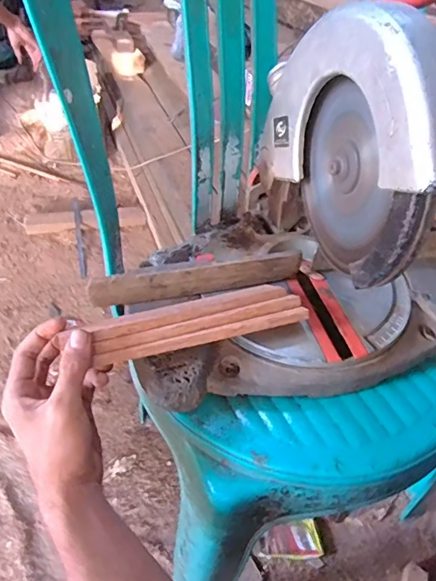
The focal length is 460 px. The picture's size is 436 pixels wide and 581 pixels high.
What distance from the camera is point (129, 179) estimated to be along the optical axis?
172.2 centimetres

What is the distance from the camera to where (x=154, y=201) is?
1518mm

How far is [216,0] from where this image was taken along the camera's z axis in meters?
0.495

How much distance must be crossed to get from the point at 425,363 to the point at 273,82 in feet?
1.114

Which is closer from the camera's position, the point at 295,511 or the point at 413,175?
the point at 413,175

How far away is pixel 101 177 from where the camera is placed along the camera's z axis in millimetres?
449

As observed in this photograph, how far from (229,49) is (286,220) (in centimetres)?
20.5

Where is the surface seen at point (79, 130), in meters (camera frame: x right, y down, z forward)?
(-0.126, -0.146, 0.420)

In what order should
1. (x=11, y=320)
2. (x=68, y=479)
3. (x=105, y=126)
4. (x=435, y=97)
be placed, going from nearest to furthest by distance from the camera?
(x=435, y=97), (x=68, y=479), (x=11, y=320), (x=105, y=126)

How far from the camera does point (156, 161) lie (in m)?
1.544

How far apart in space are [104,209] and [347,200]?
0.235 meters

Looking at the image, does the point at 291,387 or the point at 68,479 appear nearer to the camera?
the point at 68,479

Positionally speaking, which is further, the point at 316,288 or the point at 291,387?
the point at 316,288

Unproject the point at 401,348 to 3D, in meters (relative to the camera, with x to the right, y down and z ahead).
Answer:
(0.185, 0.059, 0.464)

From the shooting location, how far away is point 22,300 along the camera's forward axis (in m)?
1.268

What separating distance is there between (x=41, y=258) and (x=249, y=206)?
98.7 centimetres

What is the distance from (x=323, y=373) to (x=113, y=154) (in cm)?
169.7

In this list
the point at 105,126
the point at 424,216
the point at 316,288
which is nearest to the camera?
the point at 424,216

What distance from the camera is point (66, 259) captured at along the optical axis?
55.16 inches

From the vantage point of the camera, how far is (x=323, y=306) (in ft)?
1.624

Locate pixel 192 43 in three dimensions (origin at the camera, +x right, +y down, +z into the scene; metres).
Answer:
(-0.028, -0.267, 0.496)

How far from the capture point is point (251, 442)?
0.423 m

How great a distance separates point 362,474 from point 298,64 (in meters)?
0.373
